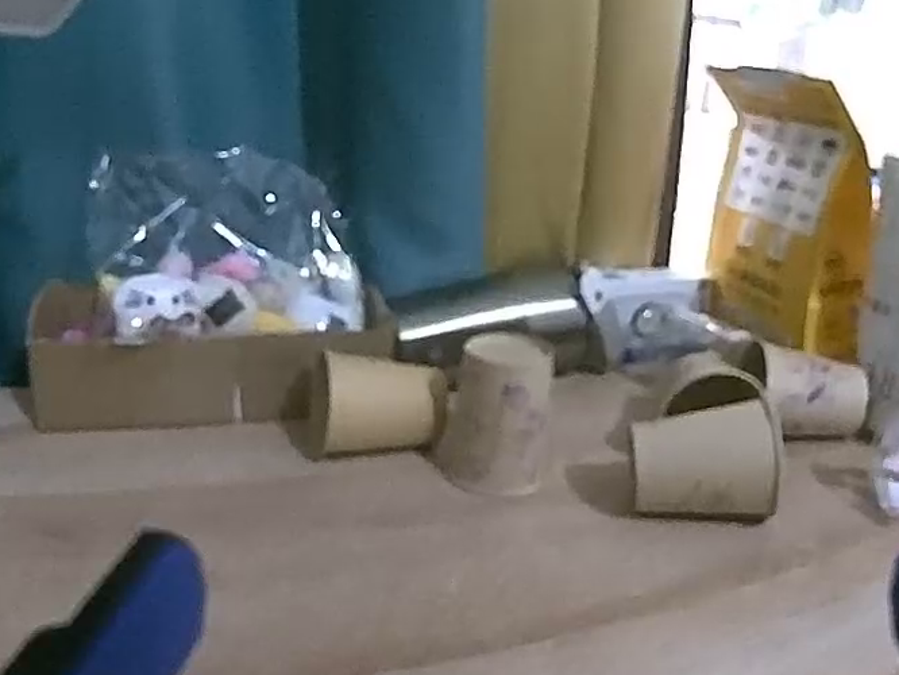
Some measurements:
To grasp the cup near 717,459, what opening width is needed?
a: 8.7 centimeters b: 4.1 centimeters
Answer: a: 8.7 centimeters
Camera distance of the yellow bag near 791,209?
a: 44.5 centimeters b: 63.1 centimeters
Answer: b: 63.1 centimeters
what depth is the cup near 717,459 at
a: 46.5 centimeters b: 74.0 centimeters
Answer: a: 46.5 centimeters
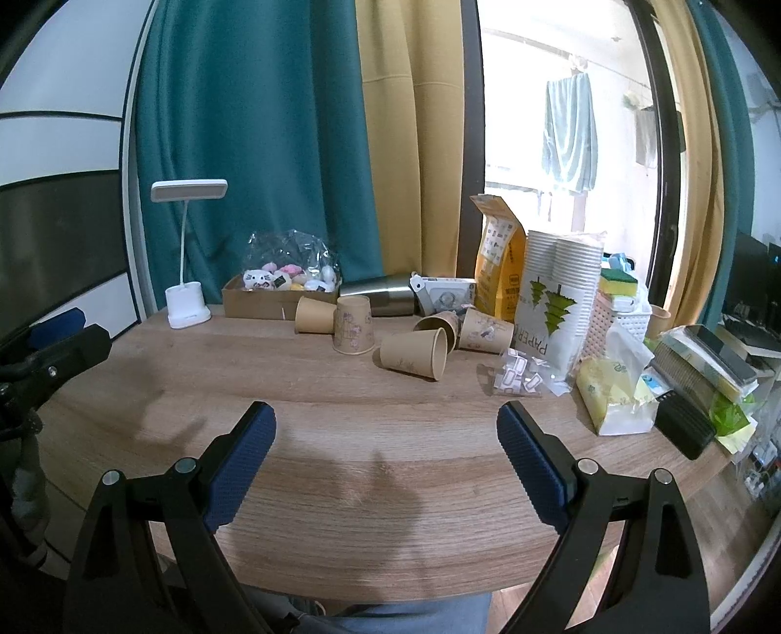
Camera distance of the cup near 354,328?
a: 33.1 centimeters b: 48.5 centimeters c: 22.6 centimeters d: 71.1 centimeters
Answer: b: 48.5 centimeters
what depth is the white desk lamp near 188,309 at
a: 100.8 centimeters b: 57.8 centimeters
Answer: b: 57.8 centimeters
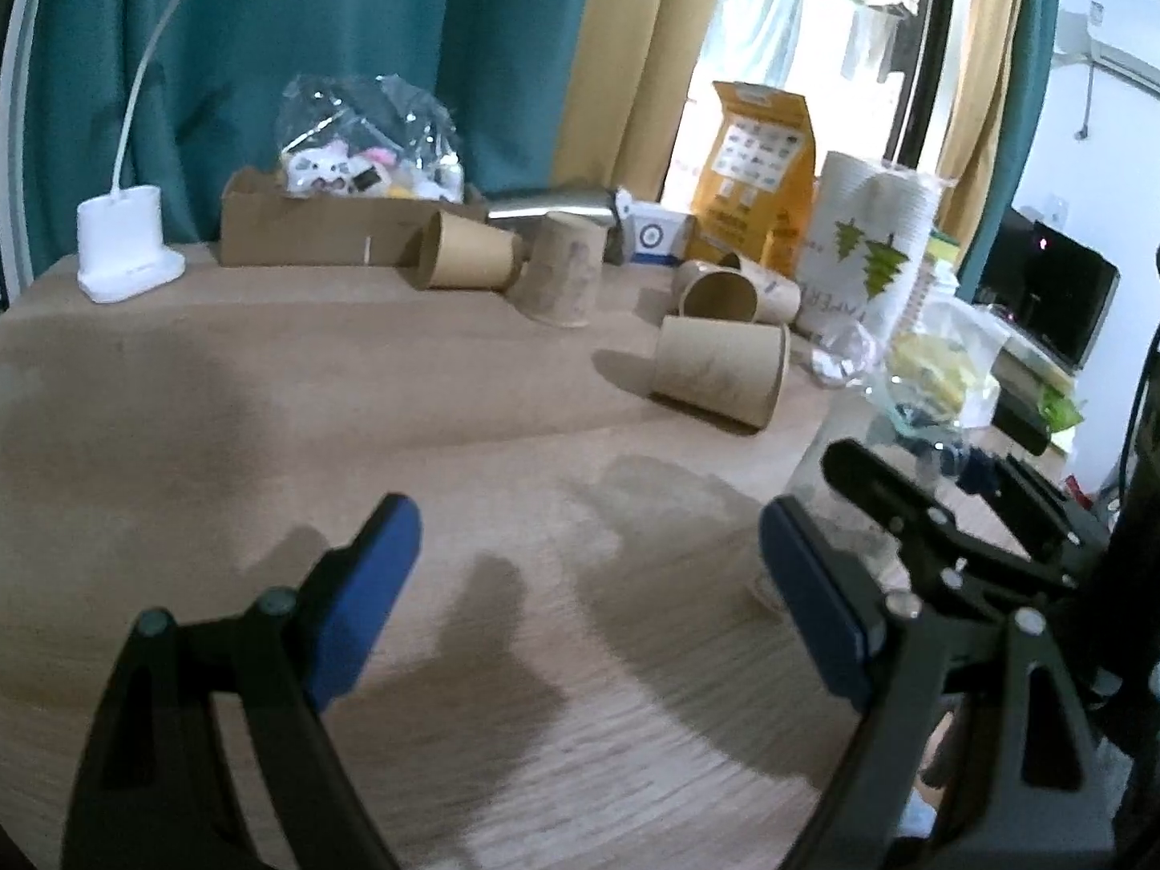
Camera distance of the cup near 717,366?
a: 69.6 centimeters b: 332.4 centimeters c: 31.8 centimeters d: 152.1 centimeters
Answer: c: 31.8 centimeters
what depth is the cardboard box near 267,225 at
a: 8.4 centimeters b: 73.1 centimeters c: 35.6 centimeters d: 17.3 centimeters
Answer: c: 35.6 centimeters
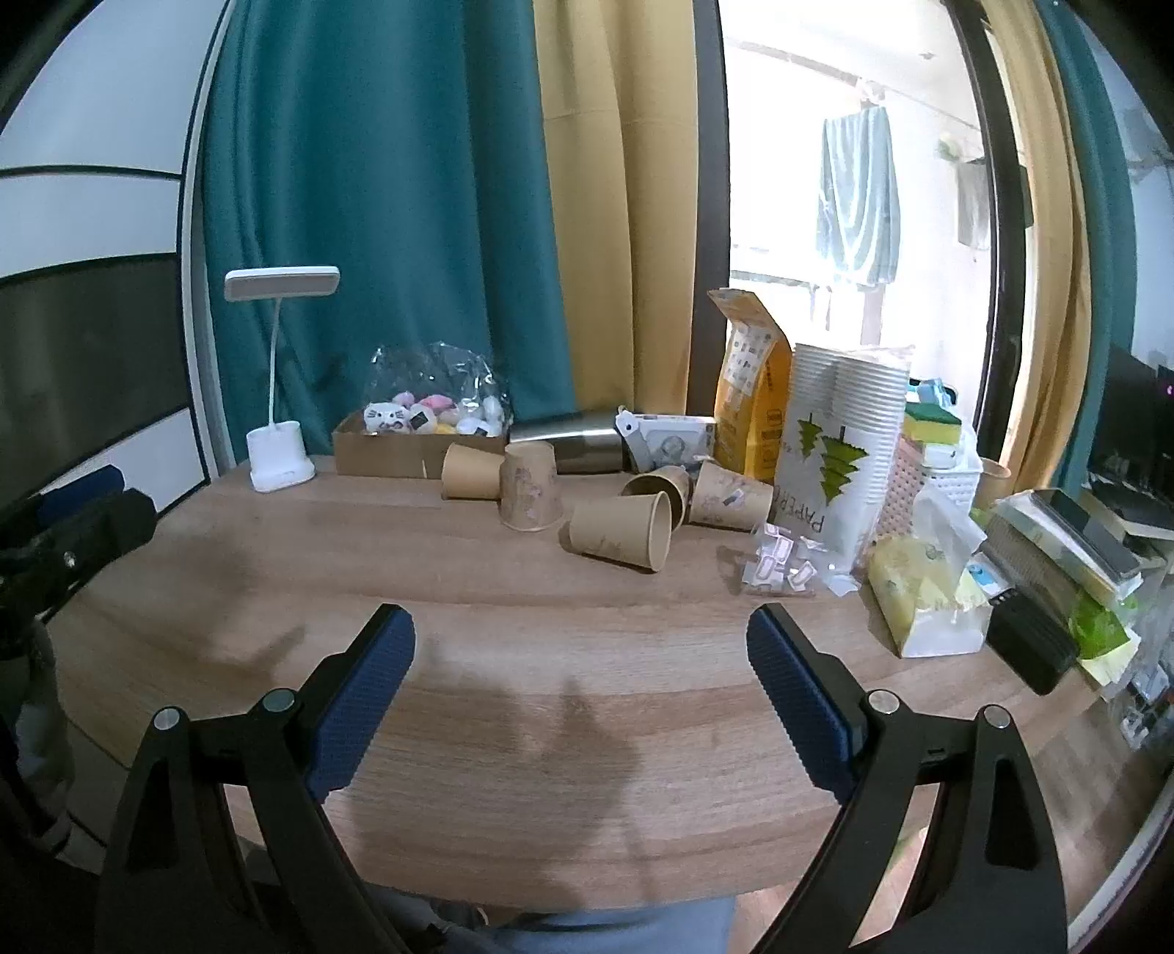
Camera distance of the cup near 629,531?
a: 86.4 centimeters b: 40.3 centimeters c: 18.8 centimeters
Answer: b: 40.3 centimeters
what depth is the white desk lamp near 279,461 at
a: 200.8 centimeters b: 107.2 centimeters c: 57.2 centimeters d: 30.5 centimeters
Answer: c: 57.2 centimeters
